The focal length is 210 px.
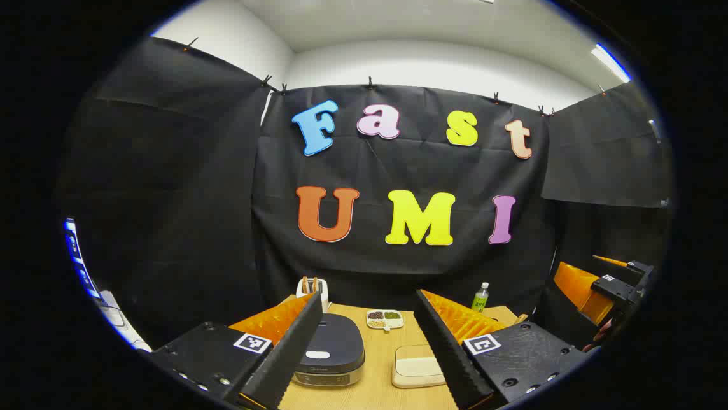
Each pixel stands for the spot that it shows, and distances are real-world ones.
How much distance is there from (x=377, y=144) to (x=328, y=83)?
61.1 centimetres

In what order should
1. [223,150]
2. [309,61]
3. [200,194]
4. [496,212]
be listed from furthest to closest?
[309,61], [496,212], [223,150], [200,194]

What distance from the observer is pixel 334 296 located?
0.897 m

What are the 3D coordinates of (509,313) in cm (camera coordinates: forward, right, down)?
(61.3, 65.0, 56.1)

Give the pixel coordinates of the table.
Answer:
[377, 401]

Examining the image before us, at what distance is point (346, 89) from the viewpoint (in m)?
0.967

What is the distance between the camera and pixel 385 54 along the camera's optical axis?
1091 millimetres

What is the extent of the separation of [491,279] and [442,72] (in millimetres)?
1453

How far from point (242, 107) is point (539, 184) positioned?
63.60 inches

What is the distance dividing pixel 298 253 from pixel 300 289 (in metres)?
0.299

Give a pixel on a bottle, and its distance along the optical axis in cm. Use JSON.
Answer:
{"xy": [480, 296], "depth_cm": 62.2}

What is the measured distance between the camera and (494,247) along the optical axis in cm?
84.1

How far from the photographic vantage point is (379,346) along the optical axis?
50.7cm

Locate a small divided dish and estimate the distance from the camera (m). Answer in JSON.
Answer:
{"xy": [384, 319], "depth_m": 0.676}

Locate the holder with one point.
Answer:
(313, 288)

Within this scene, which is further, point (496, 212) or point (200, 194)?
point (496, 212)

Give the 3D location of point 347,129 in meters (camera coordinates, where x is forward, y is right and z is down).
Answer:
(0.956, -0.088, -0.430)

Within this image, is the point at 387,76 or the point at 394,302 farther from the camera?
the point at 387,76

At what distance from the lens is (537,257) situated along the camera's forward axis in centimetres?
73.4

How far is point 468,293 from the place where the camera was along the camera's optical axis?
847 mm

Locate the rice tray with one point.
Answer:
(417, 367)

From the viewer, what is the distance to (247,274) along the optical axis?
85.5 centimetres

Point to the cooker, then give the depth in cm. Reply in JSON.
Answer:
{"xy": [331, 353], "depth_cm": 30.7}
